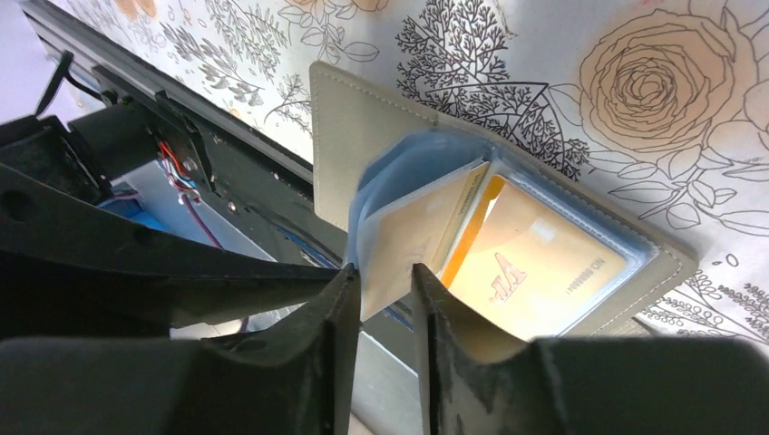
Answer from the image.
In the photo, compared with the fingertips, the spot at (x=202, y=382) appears lower.
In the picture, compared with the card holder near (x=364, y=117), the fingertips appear lower.
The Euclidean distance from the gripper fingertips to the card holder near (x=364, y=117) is 2.8in.
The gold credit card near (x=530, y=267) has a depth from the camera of 6.3in.
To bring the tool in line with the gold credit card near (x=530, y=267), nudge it right.
